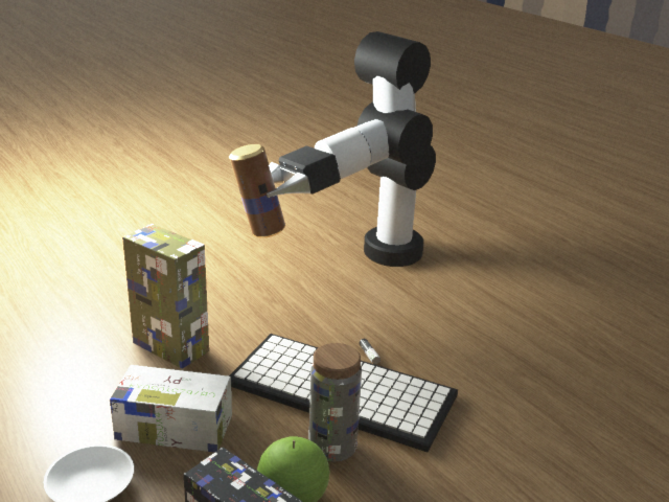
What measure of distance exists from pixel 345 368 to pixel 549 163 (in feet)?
3.894

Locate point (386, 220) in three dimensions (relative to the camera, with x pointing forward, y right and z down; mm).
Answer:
(1422, 94, -56)

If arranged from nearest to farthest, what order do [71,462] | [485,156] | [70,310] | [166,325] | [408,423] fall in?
[71,462], [408,423], [166,325], [70,310], [485,156]

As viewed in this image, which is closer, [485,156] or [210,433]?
[210,433]

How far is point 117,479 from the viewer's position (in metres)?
0.938

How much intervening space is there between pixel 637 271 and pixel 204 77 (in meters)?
1.526

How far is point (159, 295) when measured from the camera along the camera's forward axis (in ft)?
3.634

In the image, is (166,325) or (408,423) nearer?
(408,423)

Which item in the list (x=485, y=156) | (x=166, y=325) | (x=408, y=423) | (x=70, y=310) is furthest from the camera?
(x=485, y=156)

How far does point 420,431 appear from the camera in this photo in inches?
40.01

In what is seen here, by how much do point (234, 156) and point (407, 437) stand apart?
46.3 centimetres

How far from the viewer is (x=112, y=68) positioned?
8.312 feet

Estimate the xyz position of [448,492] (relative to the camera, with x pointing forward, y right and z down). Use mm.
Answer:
(947, 138, 291)

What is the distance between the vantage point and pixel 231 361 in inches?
45.80

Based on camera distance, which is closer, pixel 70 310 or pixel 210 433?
pixel 210 433

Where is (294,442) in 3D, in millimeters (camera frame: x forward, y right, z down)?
(888, -46, 217)

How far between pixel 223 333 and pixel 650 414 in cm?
63.7

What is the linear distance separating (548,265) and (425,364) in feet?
1.367

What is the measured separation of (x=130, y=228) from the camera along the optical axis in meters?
1.534

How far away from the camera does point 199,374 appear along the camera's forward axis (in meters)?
1.024

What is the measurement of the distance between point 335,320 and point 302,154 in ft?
0.897

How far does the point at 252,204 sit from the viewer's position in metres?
1.158

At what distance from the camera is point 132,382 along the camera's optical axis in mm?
1005
